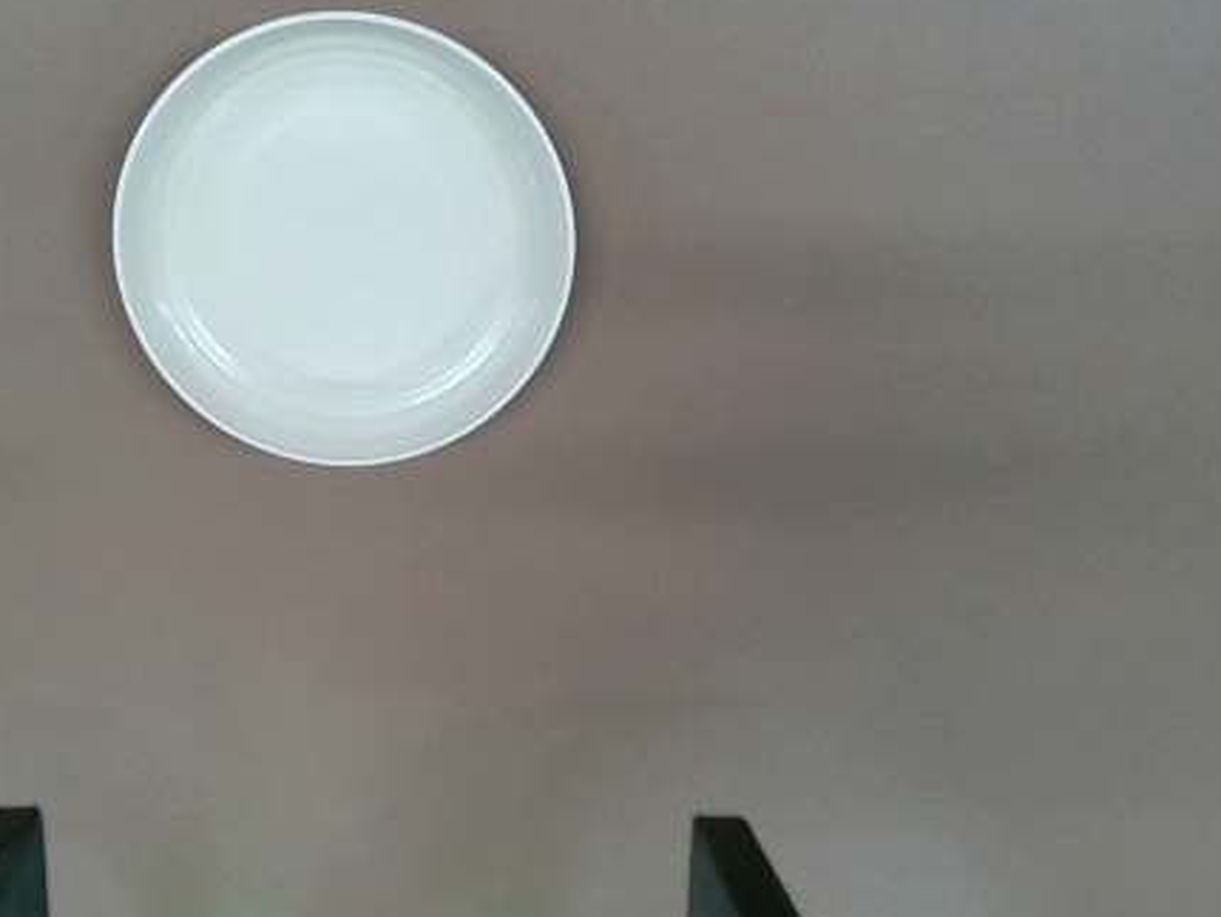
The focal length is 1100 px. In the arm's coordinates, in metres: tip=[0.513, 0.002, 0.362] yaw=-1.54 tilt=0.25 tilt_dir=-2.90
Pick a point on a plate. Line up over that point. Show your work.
Plate: pixel (345, 228)
Where the gripper would land: (374, 290)
Offset right in the image ≈ -0.012 m
Offset up in the image ≈ 0.028 m
Image right, in the arm's axes = (cos(yaw), sin(yaw)) = (cos(-1.54), sin(-1.54)) = (0.031, -1.000)
Image up, in the arm's axes = (-sin(yaw), cos(yaw)) = (1.000, 0.031)
Move = offset right * image right + offset up * image up = -0.012 * (0.031, -1.000) + 0.028 * (1.000, 0.031) = (0.028, 0.013) m
New position = tip + move = (0.513, 0.002) + (0.028, 0.013) = (0.541, 0.015) m
Length of the move = sqrt(0.028^2 + 0.013^2) = 0.031 m
Lined up before the move (within 0.02 m)? 0.031 >= 0.02, so no
